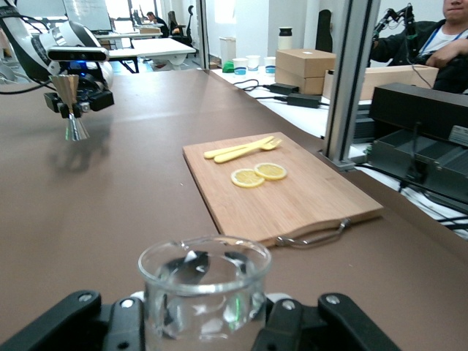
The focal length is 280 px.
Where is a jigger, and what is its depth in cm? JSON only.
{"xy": [66, 83], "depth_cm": 51.4}
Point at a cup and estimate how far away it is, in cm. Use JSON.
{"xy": [205, 300], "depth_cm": 11.5}
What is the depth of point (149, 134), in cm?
73.2
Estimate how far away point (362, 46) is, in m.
0.456
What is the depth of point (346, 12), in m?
0.445
